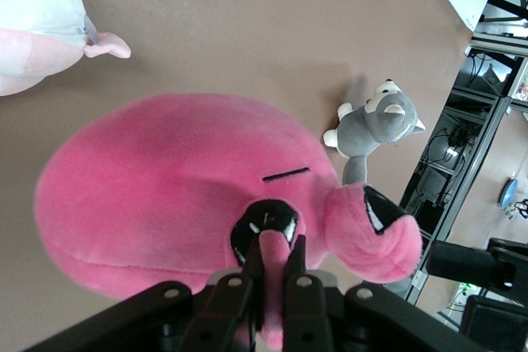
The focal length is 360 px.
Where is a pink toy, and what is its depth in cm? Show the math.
Location: (160, 193)
Edge pixels: (53, 157), (412, 270)
Span in pixels = sqrt((412 - 53)^2 + (270 - 157)^2) = 376 px
True span ≈ 19.1 cm
Depth = focal length * true span / span in pixels = 360 * 19.1 / 376 = 18.3 cm
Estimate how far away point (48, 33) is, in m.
0.284
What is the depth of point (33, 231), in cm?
47.3
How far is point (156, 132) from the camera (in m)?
0.192
